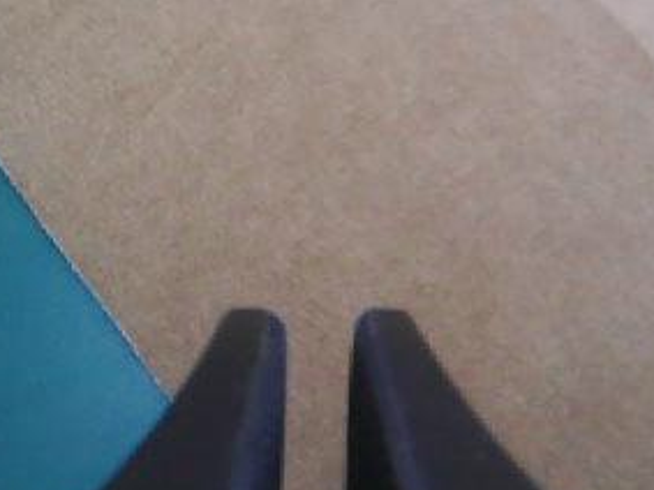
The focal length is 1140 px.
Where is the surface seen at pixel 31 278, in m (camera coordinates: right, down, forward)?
(-0.052, 0.006, 0.203)

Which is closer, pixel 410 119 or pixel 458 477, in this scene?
pixel 458 477

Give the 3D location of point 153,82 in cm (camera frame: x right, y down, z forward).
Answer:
(-3.1, -2.9, 20.1)

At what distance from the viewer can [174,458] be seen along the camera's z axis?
9.0 cm

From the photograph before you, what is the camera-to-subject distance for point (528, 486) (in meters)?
0.089

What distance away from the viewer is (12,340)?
202 mm

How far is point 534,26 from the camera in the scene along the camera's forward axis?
198 mm

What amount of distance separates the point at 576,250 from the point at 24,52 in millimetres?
103

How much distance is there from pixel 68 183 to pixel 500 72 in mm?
79

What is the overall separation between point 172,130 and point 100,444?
0.180ft

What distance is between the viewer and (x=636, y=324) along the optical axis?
0.194 m

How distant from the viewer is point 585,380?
7.61 inches

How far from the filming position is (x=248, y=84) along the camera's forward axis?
20.0 cm

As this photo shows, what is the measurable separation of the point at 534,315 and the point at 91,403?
0.077 m

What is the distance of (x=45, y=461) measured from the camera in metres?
0.200

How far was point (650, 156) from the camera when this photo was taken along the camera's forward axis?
0.641 ft

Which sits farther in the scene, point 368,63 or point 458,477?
point 368,63

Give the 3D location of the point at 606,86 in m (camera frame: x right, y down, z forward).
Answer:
(0.048, -0.027, 0.197)

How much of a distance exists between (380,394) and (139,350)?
105 mm
